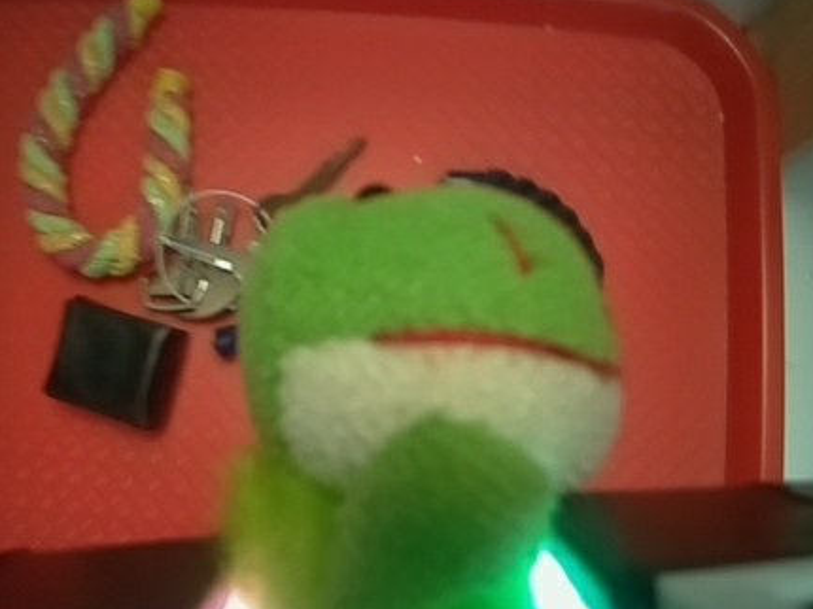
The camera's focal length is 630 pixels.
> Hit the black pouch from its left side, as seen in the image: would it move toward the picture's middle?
yes
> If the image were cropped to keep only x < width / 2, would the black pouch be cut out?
no
